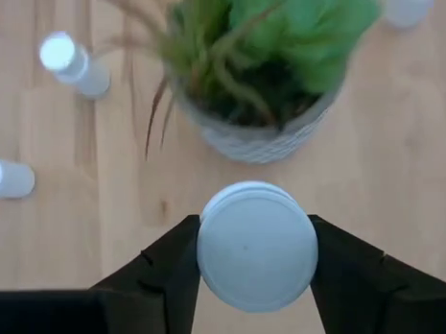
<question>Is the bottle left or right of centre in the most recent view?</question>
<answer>left</answer>
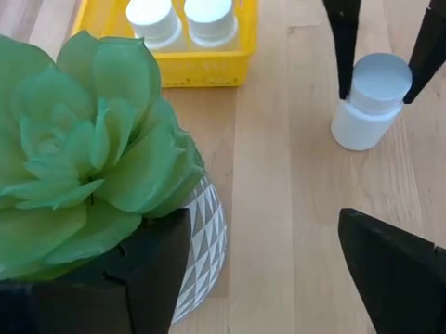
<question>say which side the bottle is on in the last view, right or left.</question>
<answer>right</answer>
